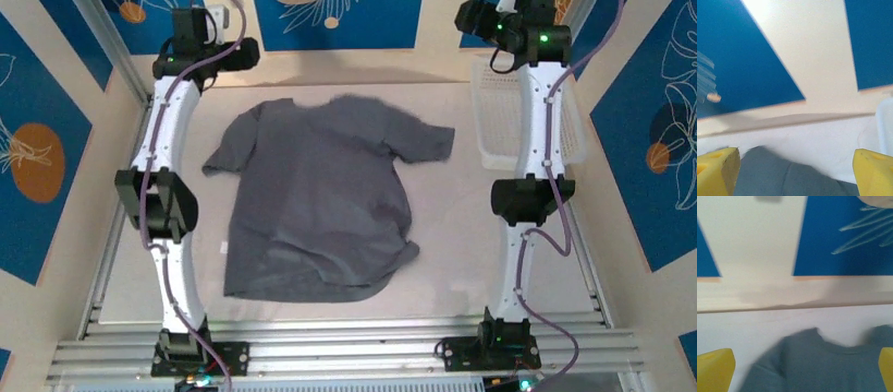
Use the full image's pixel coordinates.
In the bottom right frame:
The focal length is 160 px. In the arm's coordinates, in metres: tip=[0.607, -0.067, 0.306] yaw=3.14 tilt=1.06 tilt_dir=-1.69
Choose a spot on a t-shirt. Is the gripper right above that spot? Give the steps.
T-shirt: at (837, 370)
Spot straight below the gripper: (781, 391)
Error right in the image ≈ 0.103 m
Error up in the image ≈ 0.033 m
Image right, in the arm's axes = (cos(yaw), sin(yaw)) = (cos(3.14), sin(3.14)) = (-1.000, 0.002)
Image up, in the arm's axes = (-sin(yaw), cos(yaw)) = (-0.002, -1.000)
Move = error right × image right + error up × image up = 0.103 × (-1.000, 0.002) + 0.033 × (-0.002, -1.000) = (-0.103, -0.033) m
New position = tip + move = (0.607, -0.067) + (-0.103, -0.033) = (0.504, -0.100) m
Distance to move = √((-0.103)² + (-0.033)²) = 0.108 m
Lined up (within 0.02 m)? 0.108 ≥ 0.02, so no
